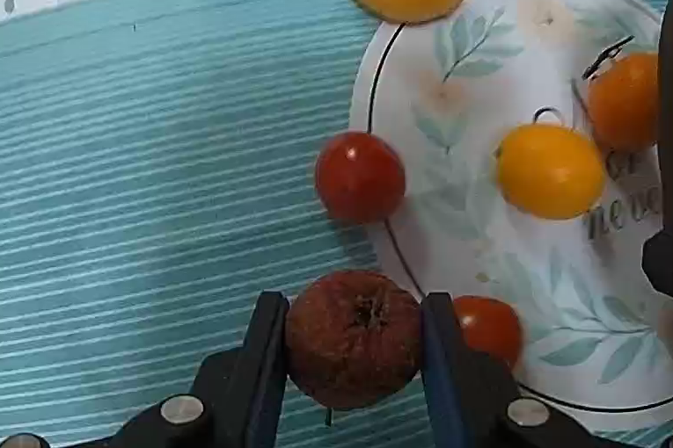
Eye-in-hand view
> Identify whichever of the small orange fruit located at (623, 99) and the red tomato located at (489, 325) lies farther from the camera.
small orange fruit
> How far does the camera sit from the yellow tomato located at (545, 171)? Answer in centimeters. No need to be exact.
16
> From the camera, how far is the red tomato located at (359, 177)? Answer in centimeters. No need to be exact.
15
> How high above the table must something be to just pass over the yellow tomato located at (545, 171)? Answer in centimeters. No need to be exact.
3
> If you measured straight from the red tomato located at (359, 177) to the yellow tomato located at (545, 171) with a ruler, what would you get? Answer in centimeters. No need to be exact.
6
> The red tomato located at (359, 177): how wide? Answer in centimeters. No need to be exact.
3
